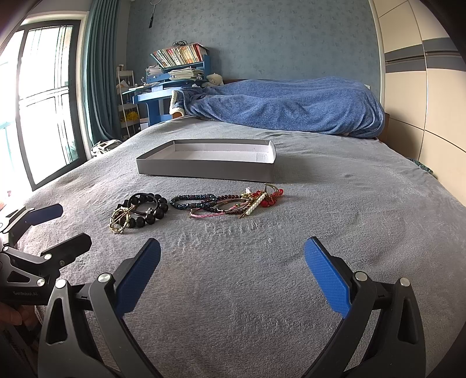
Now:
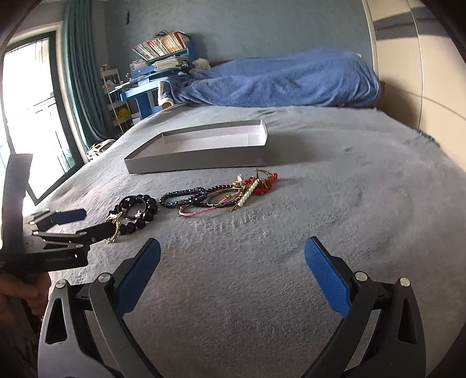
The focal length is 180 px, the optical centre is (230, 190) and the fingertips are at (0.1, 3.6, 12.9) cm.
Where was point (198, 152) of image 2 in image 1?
[208, 162]
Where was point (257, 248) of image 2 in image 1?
[263, 251]
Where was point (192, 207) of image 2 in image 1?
[202, 210]
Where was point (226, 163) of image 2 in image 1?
[235, 176]
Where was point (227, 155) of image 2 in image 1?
[236, 168]
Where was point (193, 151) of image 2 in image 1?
[204, 161]
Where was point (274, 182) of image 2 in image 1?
[279, 197]
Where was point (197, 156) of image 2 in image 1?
[207, 165]
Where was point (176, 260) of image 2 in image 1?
[186, 255]
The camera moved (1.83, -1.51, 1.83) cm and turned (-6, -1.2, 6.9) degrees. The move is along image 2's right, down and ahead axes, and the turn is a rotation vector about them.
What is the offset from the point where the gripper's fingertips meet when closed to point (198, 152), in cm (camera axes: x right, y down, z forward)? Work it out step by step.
Same point in image 1: (208, 162)
Lens distortion: small
Without the rotation = (208, 162) rotated by (6, 1.2, -6.9) degrees = (207, 145)
Parallax in x = 207 - 198 = 9 px, too small to triangulate
Estimated depth ≈ 29.7 cm
Right of the camera ≈ -5.6 cm
Down from the camera ≈ -6.4 cm
Offset = (right, down, depth) - fingertips = (-5.6, -6.4, 29.7) - (0.1, 3.6, 12.9) = (-5.7, -10.0, 16.8) cm
Would closing now pinch that exact spot? no
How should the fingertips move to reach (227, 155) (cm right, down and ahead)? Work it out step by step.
Same point in image 1: (236, 168)
Lens distortion: small
Without the rotation = (236, 168) rotated by (6, 1.2, -6.9) degrees = (236, 148)
Parallax in x = 236 - 227 = 9 px, too small to triangulate
Estimated depth ≈ 29.4 cm
Right of the camera = (x - centre x) * depth / focal length = (227 - 230) * 29.4 / 180 = -0.5 cm
Down from the camera = (y - centre y) * depth / focal length = (155 - 190) * 29.4 / 180 = -5.7 cm
Offset = (right, down, depth) - fingertips = (-0.5, -5.7, 29.4) - (0.1, 3.6, 12.9) = (-0.6, -9.3, 16.5) cm
Would closing now pinch that exact spot? no
